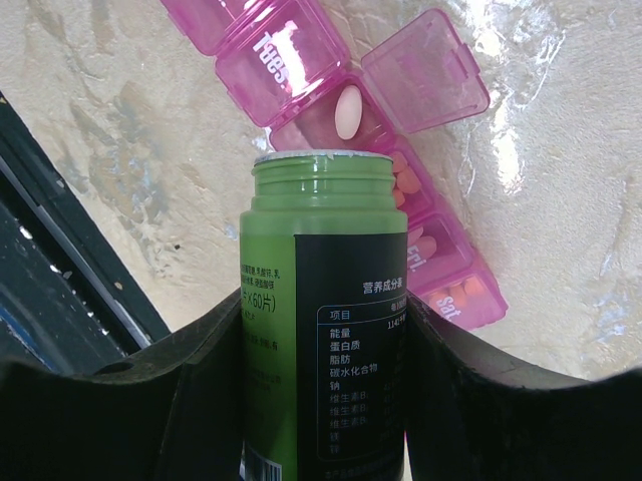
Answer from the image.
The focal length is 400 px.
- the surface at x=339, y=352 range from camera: 9.6 centimetres
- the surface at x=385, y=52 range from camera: 10.8 centimetres
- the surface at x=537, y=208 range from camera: 15.8 centimetres
